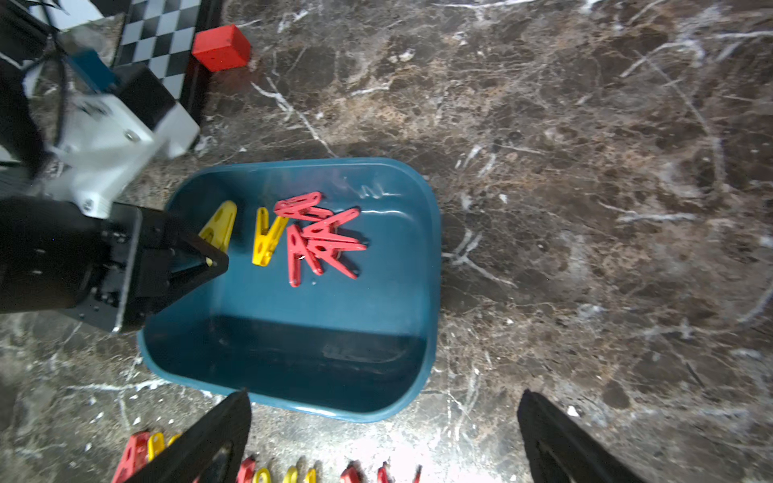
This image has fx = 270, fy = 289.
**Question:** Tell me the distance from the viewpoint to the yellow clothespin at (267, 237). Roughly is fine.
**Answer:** 0.27 m, roughly.

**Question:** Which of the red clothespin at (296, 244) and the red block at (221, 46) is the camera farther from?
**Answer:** The red block is further.

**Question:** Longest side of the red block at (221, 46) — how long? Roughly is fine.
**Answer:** Best guess, 0.07 m.

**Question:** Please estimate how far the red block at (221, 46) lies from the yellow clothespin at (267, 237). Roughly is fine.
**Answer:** Roughly 0.23 m in a straight line.

